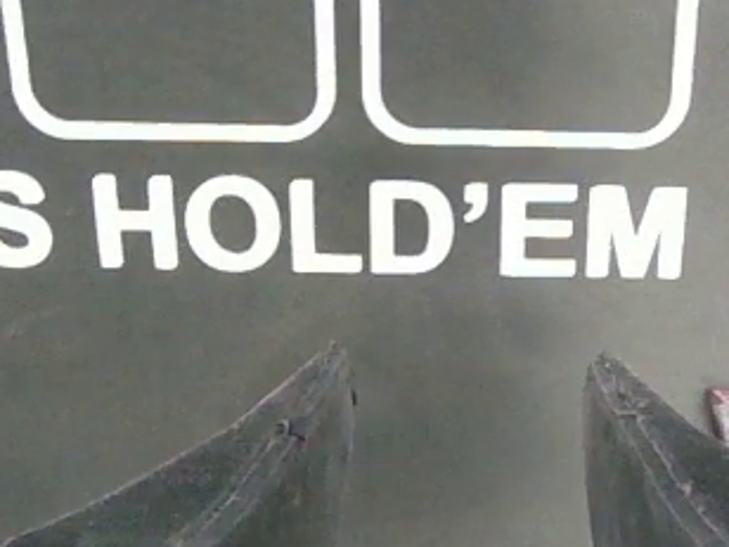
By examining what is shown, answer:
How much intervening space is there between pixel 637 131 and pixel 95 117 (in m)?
0.123

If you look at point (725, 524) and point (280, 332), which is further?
point (280, 332)

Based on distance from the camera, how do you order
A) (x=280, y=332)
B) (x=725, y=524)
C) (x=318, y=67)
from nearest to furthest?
(x=725, y=524) → (x=318, y=67) → (x=280, y=332)

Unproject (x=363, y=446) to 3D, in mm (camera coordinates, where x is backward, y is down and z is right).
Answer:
(-237, 43, 0)

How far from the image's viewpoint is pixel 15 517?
10.05 inches

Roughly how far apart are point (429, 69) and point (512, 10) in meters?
0.022

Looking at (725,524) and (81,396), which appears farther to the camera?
(81,396)

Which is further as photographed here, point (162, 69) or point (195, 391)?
point (195, 391)

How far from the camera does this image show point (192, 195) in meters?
0.221

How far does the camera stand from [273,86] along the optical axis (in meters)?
0.210

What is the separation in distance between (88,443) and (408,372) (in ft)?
0.276

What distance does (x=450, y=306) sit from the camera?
22.2 cm

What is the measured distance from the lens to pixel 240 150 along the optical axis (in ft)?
0.708

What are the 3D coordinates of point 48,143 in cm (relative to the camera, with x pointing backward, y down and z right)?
(-22.1, -3.0, -7.2)

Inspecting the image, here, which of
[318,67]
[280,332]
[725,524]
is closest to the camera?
[725,524]

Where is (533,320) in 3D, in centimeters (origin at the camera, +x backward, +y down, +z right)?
(-22.0, 1.1, 4.1)

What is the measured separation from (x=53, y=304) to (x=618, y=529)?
0.162 m

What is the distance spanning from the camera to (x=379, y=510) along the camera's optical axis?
24.2 centimetres

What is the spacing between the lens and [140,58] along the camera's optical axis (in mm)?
212

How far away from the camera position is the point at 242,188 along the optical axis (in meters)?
0.219

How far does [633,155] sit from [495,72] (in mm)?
36

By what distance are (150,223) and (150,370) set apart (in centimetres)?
3.8

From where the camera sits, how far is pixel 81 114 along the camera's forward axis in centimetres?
21.8
